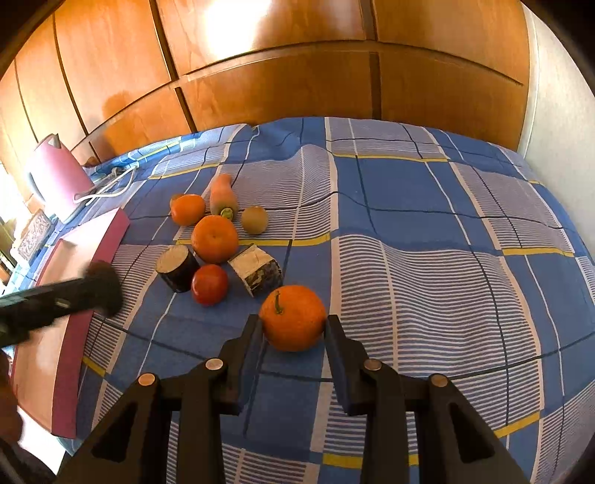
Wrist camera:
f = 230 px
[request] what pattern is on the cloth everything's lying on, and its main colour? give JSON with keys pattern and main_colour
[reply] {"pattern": "plaid", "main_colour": "blue"}
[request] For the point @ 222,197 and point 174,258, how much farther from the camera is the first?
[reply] 5 centimetres
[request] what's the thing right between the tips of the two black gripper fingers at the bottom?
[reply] It's an orange citrus fruit with a bit of green stem.
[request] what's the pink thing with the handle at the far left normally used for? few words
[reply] Boiling or pouring water
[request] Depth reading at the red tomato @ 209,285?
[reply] 15 centimetres
